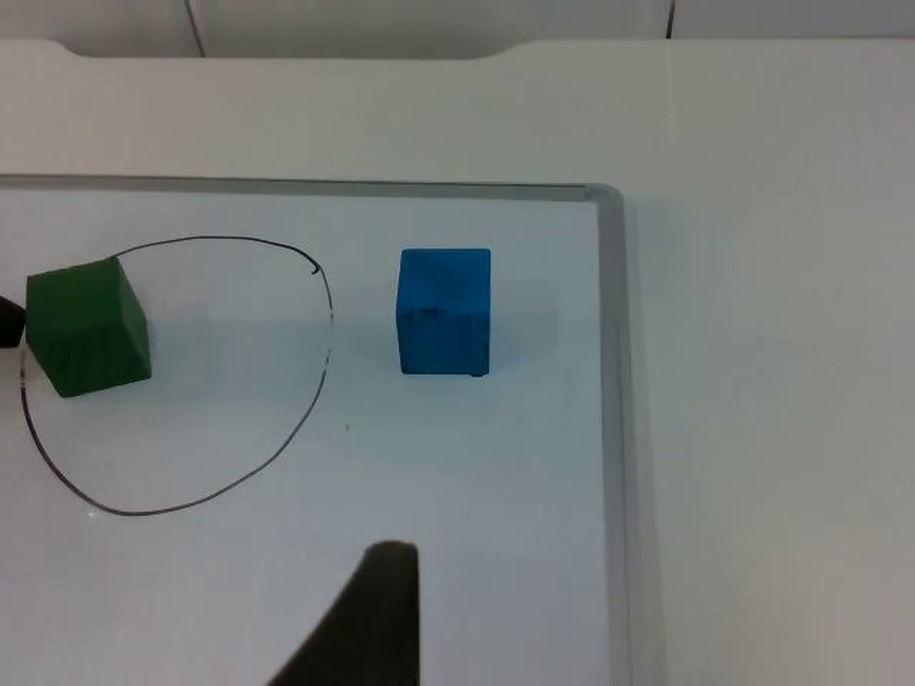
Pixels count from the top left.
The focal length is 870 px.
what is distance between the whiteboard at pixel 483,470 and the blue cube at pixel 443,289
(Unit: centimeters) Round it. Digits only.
10

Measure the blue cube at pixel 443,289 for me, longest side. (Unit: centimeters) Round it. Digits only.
7

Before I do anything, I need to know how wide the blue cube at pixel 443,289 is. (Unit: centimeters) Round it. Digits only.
5

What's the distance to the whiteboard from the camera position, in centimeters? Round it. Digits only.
44

